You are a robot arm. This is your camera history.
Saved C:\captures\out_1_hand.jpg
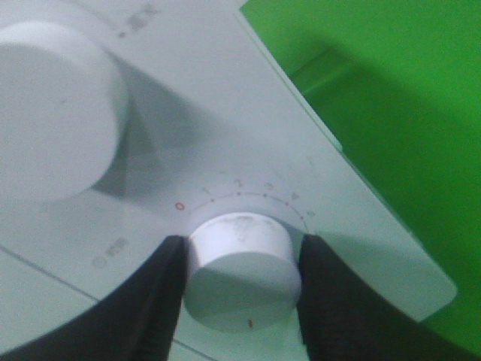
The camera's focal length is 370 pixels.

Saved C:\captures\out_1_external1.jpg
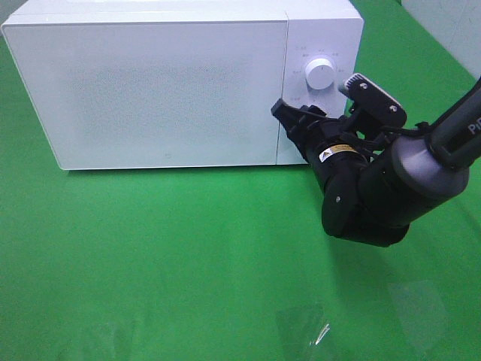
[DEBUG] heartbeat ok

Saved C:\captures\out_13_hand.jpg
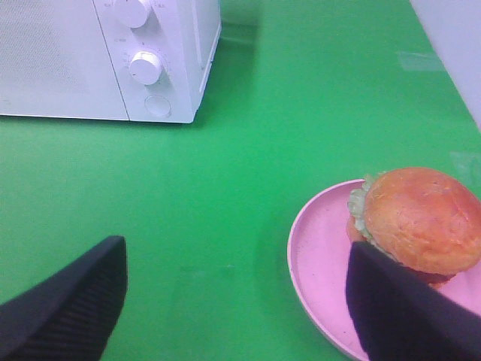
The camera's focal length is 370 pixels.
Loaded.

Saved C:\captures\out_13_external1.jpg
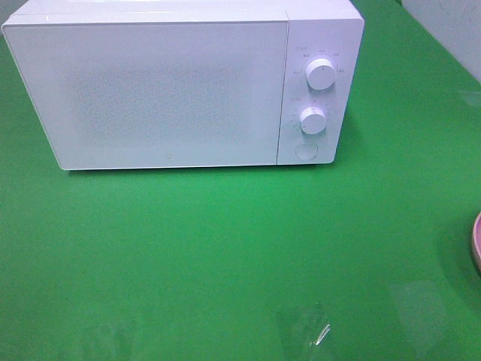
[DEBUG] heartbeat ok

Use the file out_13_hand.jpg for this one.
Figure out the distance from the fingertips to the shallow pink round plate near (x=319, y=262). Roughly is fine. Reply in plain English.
That's about 281 millimeters.

